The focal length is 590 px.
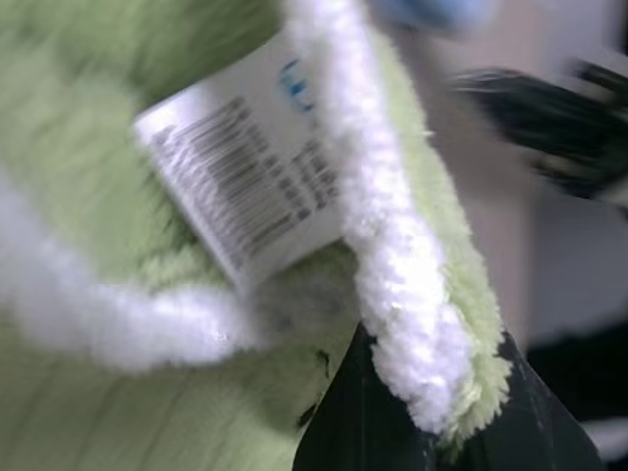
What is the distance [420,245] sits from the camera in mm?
64

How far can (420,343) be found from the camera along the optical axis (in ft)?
0.206

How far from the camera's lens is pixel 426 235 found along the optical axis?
0.213ft

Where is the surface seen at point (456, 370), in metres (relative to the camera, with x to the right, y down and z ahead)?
(0.016, 0.015, 0.063)

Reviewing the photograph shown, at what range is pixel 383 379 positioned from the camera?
0.063m

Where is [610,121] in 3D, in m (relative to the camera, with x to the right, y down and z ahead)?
(0.144, -0.056, 0.277)

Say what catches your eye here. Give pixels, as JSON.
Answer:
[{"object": "printed label", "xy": [242, 171]}]

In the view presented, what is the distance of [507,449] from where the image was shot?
6.0cm

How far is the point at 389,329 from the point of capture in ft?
0.207

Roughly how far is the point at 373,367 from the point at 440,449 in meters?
0.012

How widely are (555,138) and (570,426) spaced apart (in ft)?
0.818

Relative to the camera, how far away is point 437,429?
62 millimetres

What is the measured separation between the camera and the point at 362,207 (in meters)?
0.065
